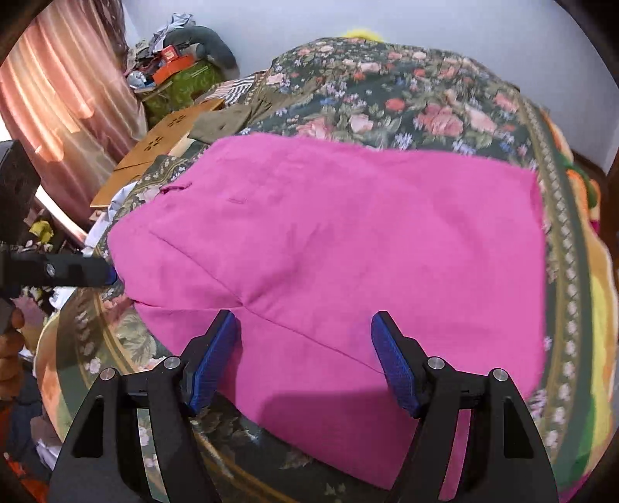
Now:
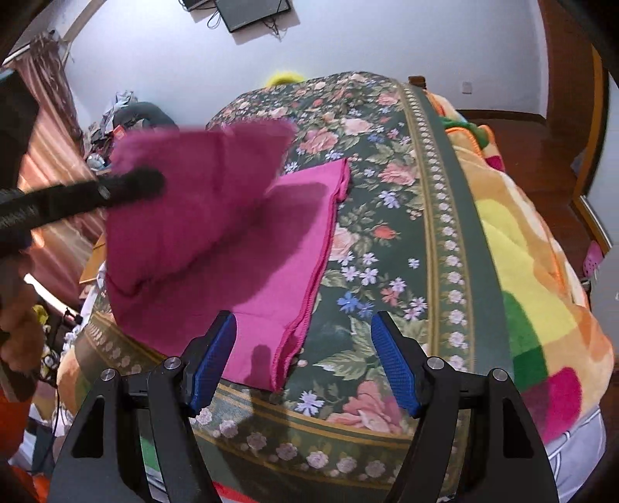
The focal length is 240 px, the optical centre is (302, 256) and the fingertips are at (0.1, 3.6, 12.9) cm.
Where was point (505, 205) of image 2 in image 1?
[603, 288]
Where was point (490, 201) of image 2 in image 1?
[596, 278]
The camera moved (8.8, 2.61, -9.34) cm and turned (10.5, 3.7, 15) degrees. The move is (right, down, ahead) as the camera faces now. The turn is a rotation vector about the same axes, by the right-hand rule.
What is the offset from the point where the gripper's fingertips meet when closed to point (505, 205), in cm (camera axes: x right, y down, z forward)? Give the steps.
In image 1: (603, 288)
Lens distortion: too large to triangulate
Depth by eye ≈ 20.2 cm
Right of the camera ≈ 24.0 cm
Down from the camera ≈ -6.0 cm
Offset = (right, down, depth) - fingertips = (24.0, -6.0, 20.2) - (0.1, 3.6, 12.9) = (23.9, -9.6, 7.3) cm
If I closed now, would that point be between the fingertips? no
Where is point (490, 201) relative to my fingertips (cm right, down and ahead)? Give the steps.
In image 1: (596, 278)
Lens distortion: too large to triangulate
Depth by eye ≈ 21.3 cm
Right of the camera ≈ 22.2 cm
Down from the camera ≈ -6.6 cm
Offset = (right, down, depth) - fingertips = (22.2, -6.6, 21.3) - (0.1, 3.6, 12.9) = (22.1, -10.2, 8.4) cm
If I closed now, would that point be between the fingertips? no
